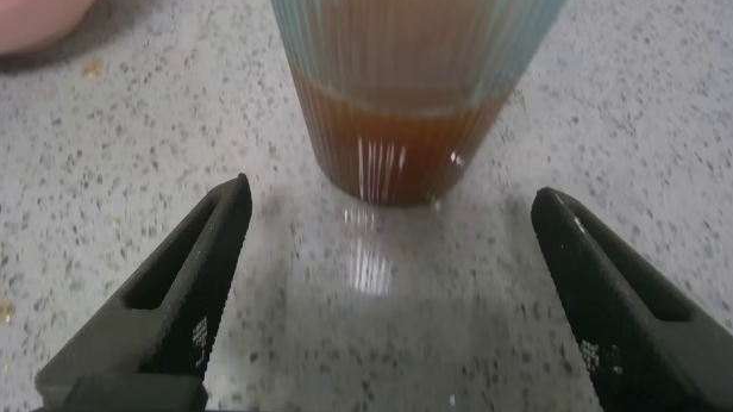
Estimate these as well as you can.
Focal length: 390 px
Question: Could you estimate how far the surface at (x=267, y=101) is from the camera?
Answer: 18.5cm or so.

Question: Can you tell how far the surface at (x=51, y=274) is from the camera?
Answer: Its depth is about 14.1cm.

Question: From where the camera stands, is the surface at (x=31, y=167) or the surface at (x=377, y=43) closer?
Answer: The surface at (x=377, y=43), it seems.

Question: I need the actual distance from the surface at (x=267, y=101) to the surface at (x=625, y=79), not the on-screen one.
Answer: Straight line: 18.0cm.

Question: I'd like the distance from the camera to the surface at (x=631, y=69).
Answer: Roughly 20.1cm from the viewpoint.

